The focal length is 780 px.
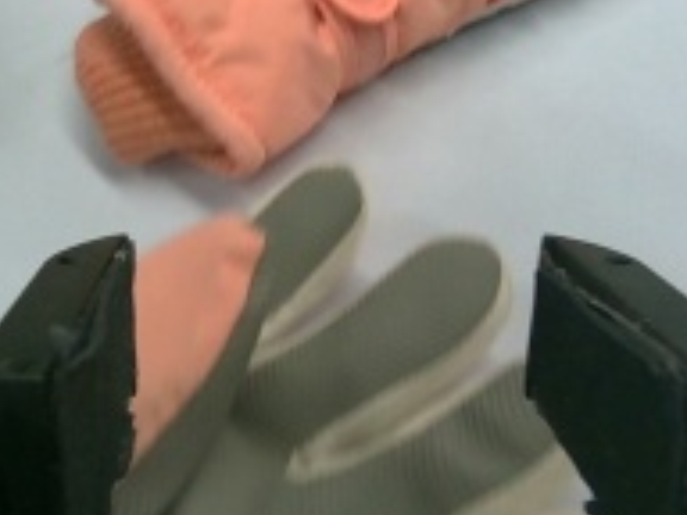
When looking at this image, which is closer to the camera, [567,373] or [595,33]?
[567,373]

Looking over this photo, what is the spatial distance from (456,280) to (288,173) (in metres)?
0.059

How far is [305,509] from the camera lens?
173mm

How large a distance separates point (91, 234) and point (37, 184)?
2.7cm

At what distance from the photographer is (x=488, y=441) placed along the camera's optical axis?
17.8cm

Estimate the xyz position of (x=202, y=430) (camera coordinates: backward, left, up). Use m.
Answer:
(-0.173, 0.032, -0.039)

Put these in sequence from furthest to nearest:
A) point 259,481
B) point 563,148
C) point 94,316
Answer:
point 563,148 > point 259,481 > point 94,316

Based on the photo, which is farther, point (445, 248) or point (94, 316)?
point (445, 248)

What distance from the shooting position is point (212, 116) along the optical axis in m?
0.197

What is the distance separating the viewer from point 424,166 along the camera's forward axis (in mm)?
225

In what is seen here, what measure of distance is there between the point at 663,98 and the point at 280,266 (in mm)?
126

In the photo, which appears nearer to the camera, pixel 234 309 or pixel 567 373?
pixel 567 373

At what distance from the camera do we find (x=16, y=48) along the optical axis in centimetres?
25.6

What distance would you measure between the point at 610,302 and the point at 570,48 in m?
0.180

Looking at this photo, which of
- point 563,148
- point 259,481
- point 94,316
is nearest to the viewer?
point 94,316

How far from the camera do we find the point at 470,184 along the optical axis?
0.222 meters

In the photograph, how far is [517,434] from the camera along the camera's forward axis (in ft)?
0.584

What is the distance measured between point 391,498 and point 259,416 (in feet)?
0.116

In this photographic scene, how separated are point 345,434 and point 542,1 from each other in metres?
0.161

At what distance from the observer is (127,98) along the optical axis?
21.0 centimetres

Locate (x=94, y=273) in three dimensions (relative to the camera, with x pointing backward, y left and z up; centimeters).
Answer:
(-8.8, 2.9, -0.2)

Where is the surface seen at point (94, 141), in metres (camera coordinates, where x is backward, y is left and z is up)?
(-0.233, 0.077, 0.036)

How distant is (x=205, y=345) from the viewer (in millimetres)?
178
